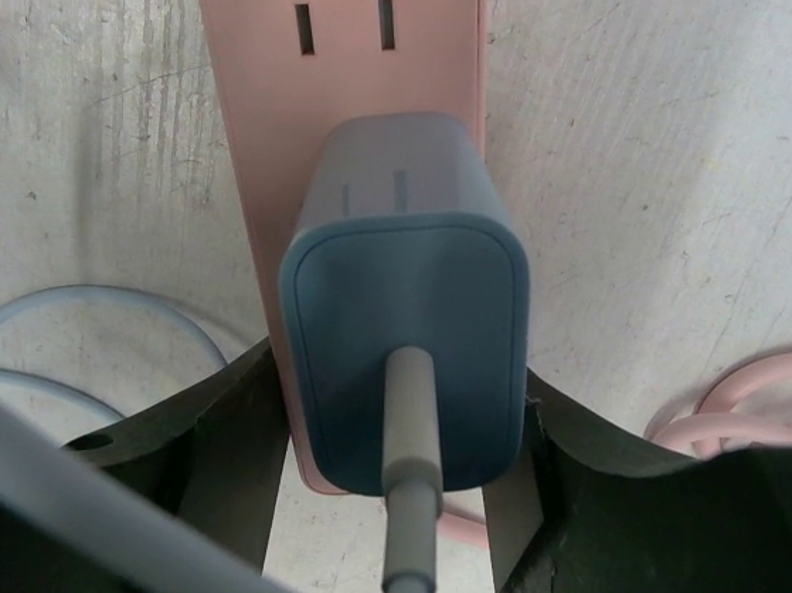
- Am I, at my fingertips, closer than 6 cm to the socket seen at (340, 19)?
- no
